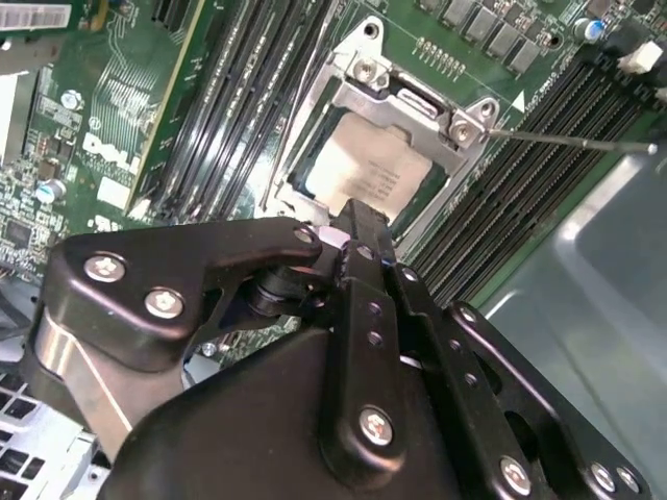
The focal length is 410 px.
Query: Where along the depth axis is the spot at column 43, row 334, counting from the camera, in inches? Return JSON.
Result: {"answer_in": 2.7}
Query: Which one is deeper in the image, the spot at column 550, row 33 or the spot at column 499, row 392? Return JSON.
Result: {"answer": "spot at column 550, row 33"}
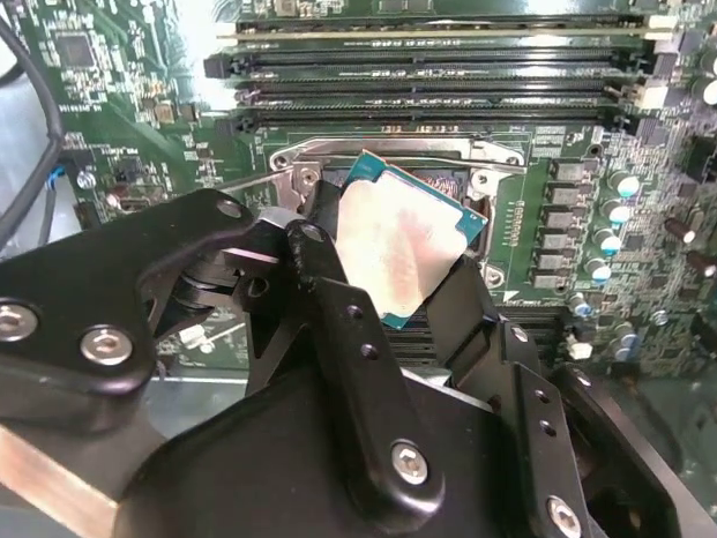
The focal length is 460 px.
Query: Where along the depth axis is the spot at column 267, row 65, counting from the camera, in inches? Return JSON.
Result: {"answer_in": 6.6}
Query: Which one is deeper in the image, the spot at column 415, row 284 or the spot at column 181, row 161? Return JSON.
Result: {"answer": "spot at column 181, row 161"}
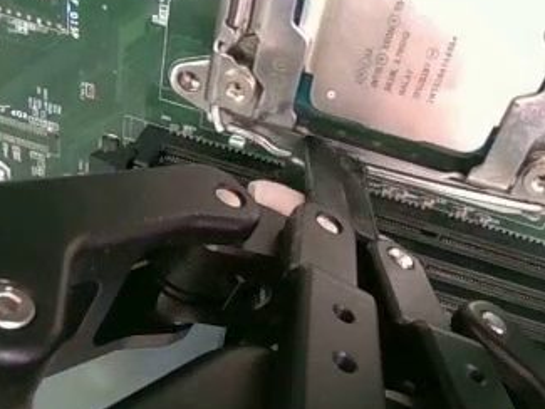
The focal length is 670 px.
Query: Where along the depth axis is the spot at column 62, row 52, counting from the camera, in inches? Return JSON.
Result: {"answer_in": 6.3}
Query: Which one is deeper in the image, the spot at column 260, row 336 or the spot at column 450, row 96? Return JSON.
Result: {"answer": "spot at column 450, row 96"}
